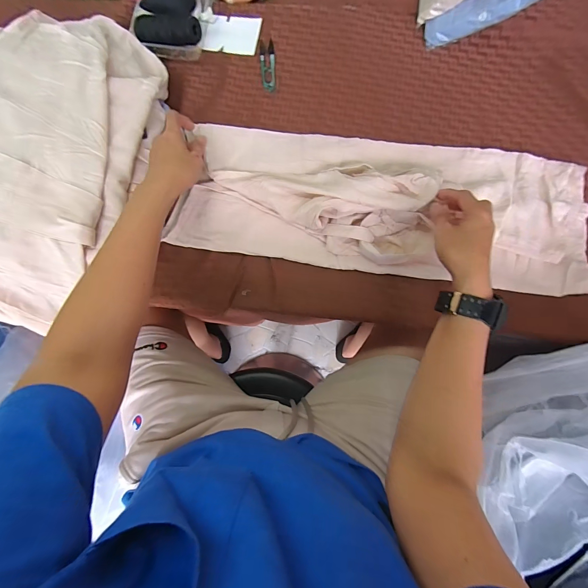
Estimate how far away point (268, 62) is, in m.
0.53
